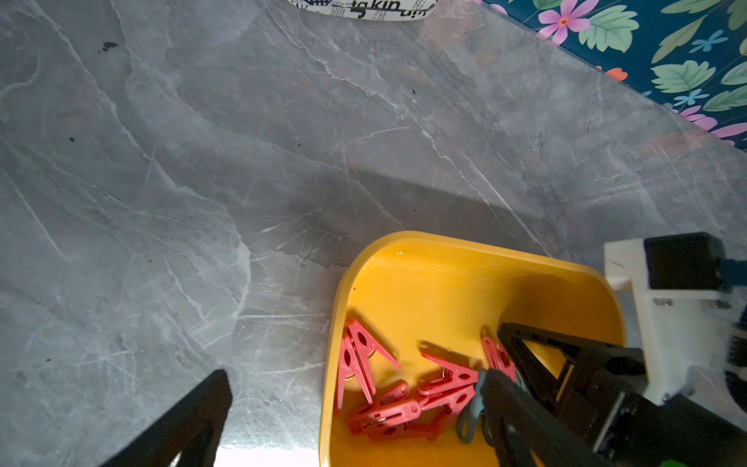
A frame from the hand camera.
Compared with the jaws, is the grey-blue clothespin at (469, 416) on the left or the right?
Going by the photo, right.
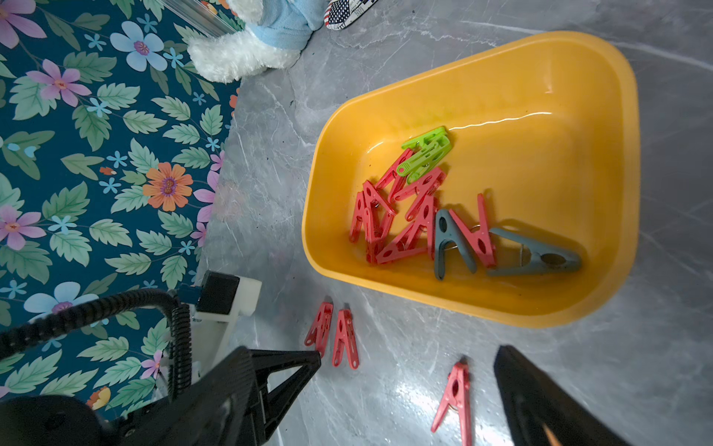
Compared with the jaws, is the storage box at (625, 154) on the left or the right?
Going by the photo, right.
